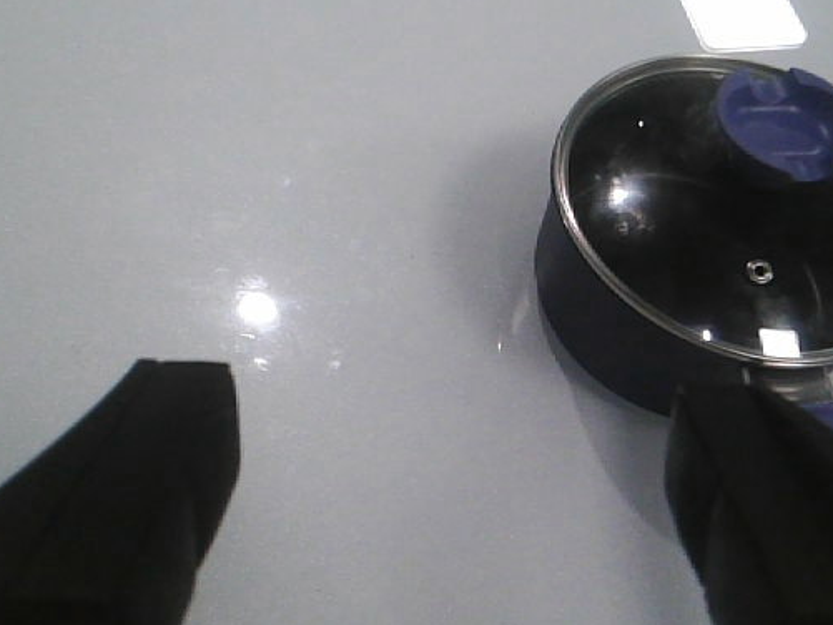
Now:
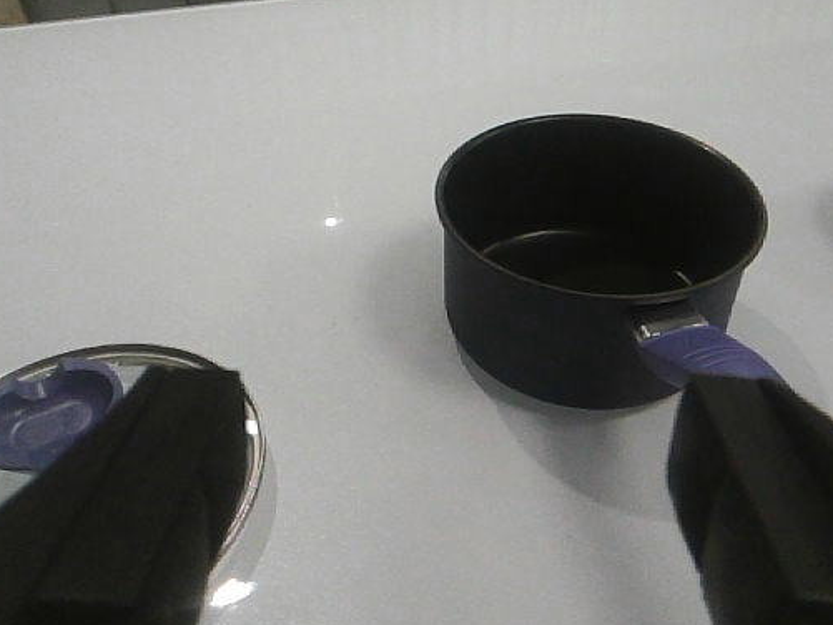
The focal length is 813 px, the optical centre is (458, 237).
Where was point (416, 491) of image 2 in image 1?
[477, 477]
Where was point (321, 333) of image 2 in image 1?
[399, 263]
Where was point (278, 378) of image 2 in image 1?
[349, 312]
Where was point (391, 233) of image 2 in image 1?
[486, 142]
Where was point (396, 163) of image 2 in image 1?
[503, 41]
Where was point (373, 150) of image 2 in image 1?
[479, 17]
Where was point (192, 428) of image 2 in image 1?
on the gripper
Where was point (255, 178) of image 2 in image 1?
[343, 35]
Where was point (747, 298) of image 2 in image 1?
out of view
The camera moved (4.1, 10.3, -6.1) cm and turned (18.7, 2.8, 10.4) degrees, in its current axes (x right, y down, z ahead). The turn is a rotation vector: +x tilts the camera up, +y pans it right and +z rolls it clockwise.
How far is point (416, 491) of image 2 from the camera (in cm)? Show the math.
In image 1: (477, 477)
Lens distortion: small
Without the rotation = (477, 477) rotated by (-18.7, -2.8, -10.4) degrees = (514, 802)
Parallax in y = 802 - 491 = 311 px
Pixels from centre = 802 - 237 = 565 px
Depth = (focal length * move down - pixels from centre * move ahead) / parallax = (813 * 10.3 - 565 * (-6.1)) / 311 = (8373.9 - (-3446.5)) / 311 = 11820.4 / 311 = 38.0 cm
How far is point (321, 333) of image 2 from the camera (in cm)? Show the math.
In image 1: (399, 263)
Lens distortion: small
Without the rotation = (399, 263) rotated by (-18.7, -2.8, -10.4) degrees = (385, 556)
Parallax in y = 556 - 333 = 223 px
Pixels from centre = 556 - 237 = 319 px
Depth = (focal length * move down - pixels from centre * move ahead) / parallax = (813 * 10.3 - 319 * (-6.1)) / 223 = (8373.9 - (-1945.9)) / 223 = 10319.8 / 223 = 46.3 cm
